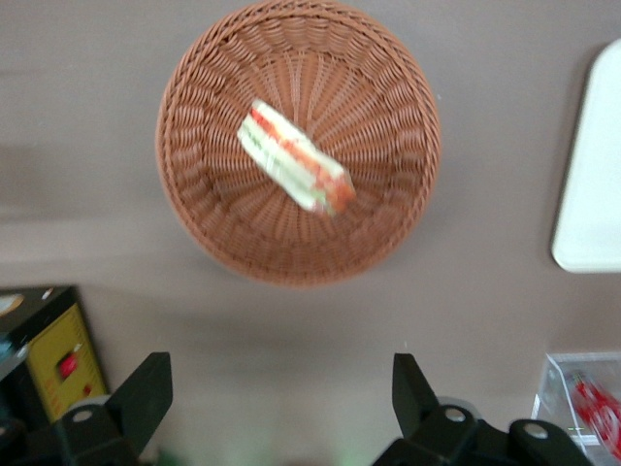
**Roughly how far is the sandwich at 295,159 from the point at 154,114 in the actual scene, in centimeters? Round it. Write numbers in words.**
Twenty centimetres

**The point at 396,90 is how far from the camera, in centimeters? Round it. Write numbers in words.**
Thirty-eight centimetres

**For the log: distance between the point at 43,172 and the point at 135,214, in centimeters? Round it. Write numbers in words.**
Twelve centimetres

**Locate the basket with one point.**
203,223

